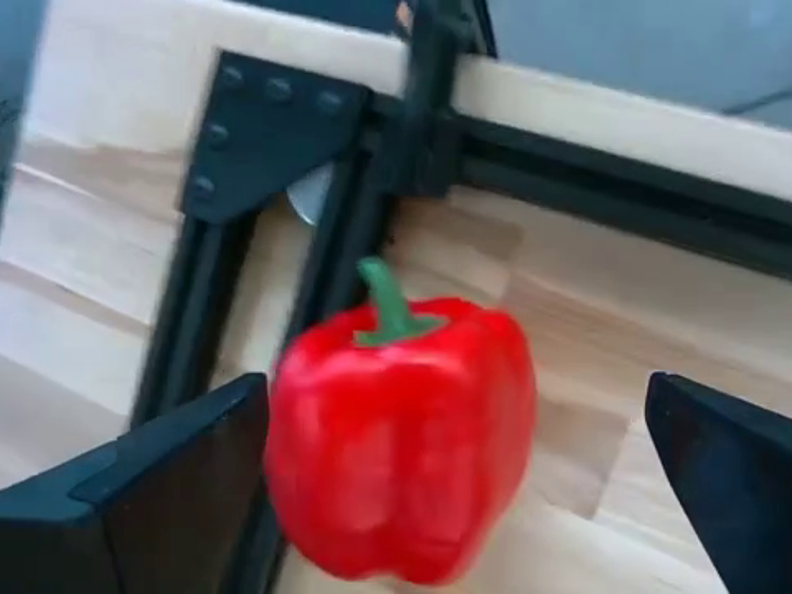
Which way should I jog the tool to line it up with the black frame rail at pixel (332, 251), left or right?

left

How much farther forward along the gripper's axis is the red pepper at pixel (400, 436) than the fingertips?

1.6cm

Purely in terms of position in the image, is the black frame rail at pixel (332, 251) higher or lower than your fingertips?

higher

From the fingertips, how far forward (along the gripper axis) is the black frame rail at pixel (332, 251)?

9.0cm

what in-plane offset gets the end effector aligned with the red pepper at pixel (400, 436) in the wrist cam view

left by 1.3cm, down by 2.0cm

